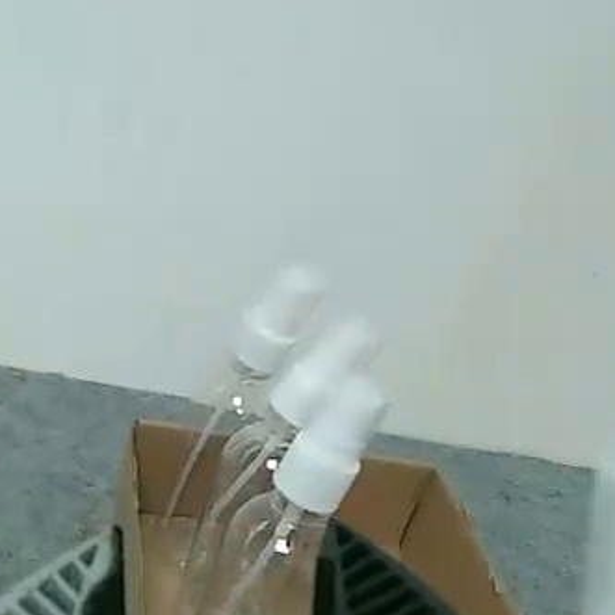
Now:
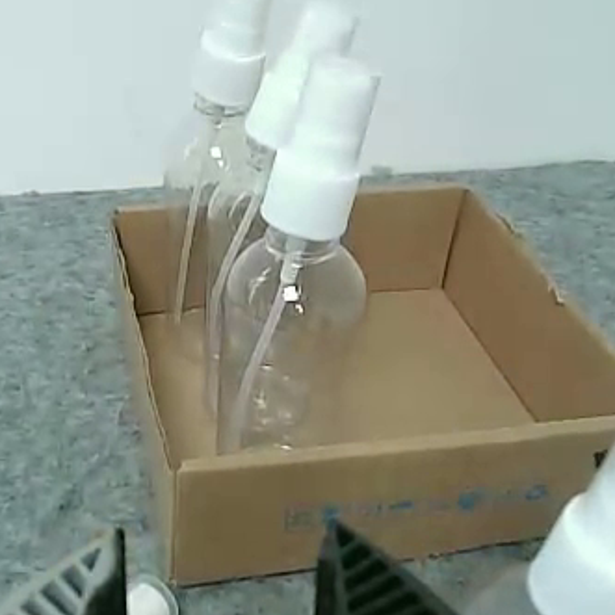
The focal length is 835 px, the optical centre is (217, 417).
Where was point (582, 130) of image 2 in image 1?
[535, 432]
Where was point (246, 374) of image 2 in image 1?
[226, 603]
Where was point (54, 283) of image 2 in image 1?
[60, 463]
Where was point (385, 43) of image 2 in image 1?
[385, 327]
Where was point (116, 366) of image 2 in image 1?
hidden
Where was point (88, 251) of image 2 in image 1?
[93, 439]
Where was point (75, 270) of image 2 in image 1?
[80, 454]
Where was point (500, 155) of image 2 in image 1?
[464, 435]
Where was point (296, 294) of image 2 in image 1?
[286, 548]
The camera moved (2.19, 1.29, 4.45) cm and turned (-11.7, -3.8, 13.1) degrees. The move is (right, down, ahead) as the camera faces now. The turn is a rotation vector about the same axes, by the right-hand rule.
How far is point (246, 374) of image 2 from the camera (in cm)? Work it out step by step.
Same point in image 1: (226, 603)
Lens distortion: small
Corrected for the turn = (226, 603) rotated by (11.7, 3.8, -13.1) degrees = (302, 418)
Shift in x = 302 - 246 = 56 px
Pixels from centre = 302 - 217 = 85 px
Depth = (focal length × move right - pixels from centre × move ahead) / shift = (835 × 2.19 - 85 × 4.45) / 56 = (1828.65 - 378.25) / 56 = 1450.4 / 56 = 25.9 cm
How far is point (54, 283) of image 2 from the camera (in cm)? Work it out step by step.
Same point in image 1: (60, 463)
Lens distortion: small
Corrected for the turn = (60, 463) rotated by (11.7, 3.8, -13.1) degrees = (111, 322)
Shift in x = 111 - 54 = 57 px
Pixels from centre = 111 - 217 = -106 px
Depth = (focal length × move right - pixels from centre × move ahead) / shift = (835 × 2.19 - (-106) × 4.45) / 57 = (1828.65 - (-471.7)) / 57 = 2300.35 / 57 = 40.4 cm
